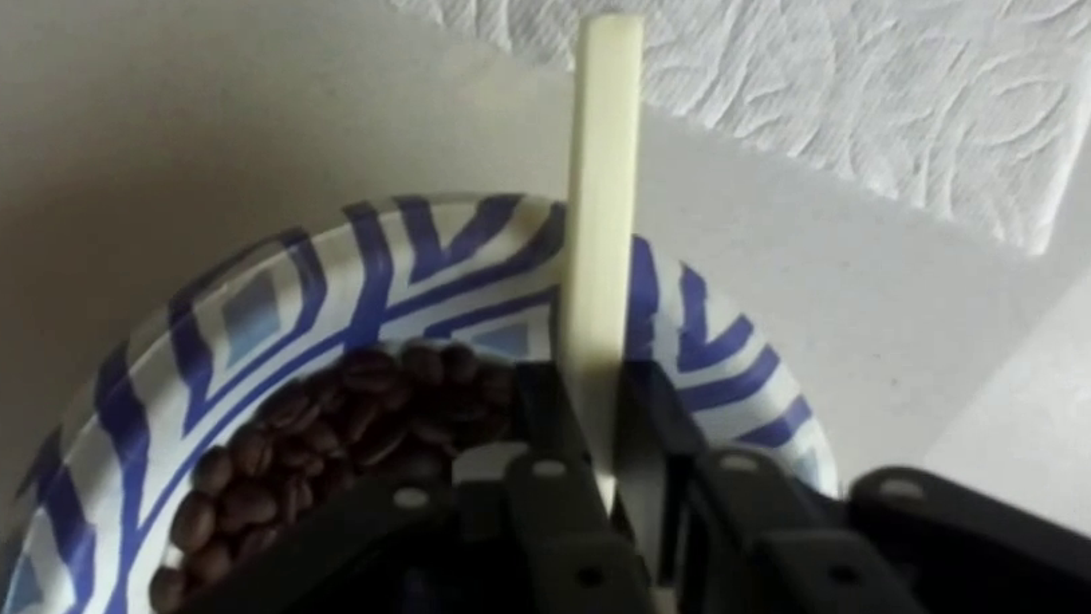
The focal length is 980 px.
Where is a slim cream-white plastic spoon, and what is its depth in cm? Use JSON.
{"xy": [601, 229], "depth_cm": 15.2}
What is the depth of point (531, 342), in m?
0.17
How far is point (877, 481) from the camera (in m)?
0.12
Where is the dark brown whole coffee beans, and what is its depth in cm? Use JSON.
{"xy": [329, 435], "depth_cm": 17.6}
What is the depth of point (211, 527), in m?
0.17
